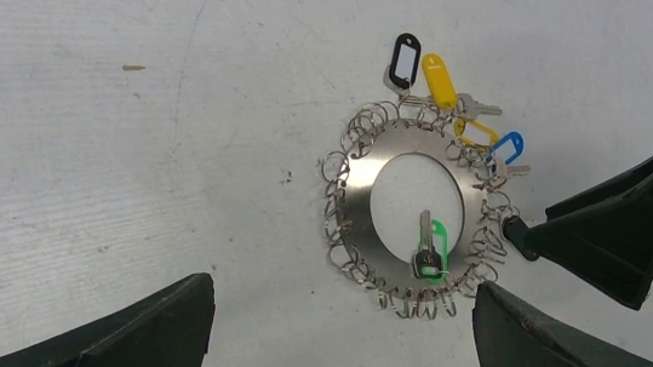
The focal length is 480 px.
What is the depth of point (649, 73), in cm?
53.9
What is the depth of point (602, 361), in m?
0.084
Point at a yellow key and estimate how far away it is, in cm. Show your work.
Pixel: (434, 67)
Endpoints: (428, 53), (449, 108)
Apparent span = √((449 - 428)² + (108 - 53)²) = 59 px
Actual span ≈ 4.8 cm
Depth = focal length × actual span / apparent span = 480 × 4.8 / 59 = 39.1 cm
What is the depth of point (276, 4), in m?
0.331
